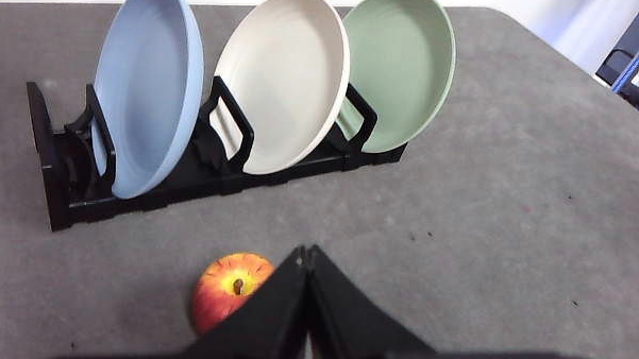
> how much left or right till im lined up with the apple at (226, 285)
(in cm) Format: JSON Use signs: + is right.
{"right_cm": -6.1}
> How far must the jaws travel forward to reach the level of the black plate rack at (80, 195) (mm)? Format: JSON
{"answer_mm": 300}
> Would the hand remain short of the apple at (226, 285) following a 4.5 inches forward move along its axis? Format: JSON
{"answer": true}
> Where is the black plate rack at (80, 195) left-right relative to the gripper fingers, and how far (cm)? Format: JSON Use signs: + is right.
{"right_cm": -20.8}
